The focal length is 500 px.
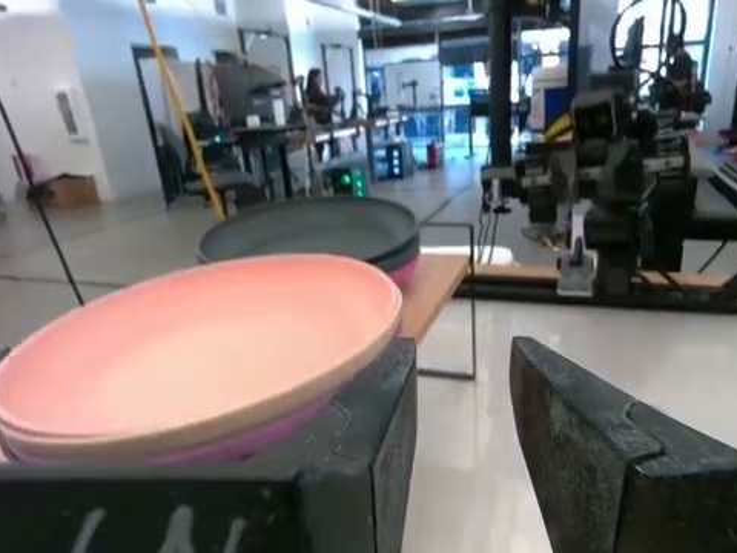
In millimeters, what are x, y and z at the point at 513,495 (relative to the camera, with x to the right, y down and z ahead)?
(116, 175, 385)

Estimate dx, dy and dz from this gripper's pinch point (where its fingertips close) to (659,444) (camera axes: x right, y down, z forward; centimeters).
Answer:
(1.4, 0.1, -5.1)

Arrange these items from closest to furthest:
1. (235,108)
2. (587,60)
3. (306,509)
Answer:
(306,509), (587,60), (235,108)

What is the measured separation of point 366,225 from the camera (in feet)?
1.587

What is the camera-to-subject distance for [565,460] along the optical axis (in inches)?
2.85

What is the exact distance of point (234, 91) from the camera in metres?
4.356

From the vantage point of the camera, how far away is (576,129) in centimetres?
54.9

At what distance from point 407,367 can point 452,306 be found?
671 millimetres

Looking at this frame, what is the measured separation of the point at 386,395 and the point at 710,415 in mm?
499

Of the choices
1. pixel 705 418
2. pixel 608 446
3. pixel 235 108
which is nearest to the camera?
pixel 608 446

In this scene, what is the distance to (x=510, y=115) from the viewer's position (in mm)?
1097

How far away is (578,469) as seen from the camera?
0.223 feet

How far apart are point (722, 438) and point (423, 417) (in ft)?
0.900

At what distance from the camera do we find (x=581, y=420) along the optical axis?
0.066m

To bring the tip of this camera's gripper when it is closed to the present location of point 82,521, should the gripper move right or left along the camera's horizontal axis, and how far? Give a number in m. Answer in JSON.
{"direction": "left", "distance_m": 0.042}

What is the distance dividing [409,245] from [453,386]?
211 millimetres

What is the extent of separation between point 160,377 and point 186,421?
0.369ft

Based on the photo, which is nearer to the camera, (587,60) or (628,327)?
(628,327)

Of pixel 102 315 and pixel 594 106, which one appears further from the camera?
pixel 594 106

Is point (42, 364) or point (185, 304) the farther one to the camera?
point (185, 304)

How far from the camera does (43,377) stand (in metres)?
0.257

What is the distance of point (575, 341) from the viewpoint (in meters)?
0.602

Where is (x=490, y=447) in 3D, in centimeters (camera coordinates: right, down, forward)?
(11.2, 15.6, 44.3)

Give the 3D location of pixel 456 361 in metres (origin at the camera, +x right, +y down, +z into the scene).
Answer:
(0.107, 0.103, 0.592)

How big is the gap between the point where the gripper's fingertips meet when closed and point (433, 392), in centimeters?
44.6

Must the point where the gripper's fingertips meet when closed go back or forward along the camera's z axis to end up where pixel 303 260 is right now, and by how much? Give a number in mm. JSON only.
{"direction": "forward", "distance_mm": 237}

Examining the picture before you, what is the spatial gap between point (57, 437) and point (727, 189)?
117.8 centimetres
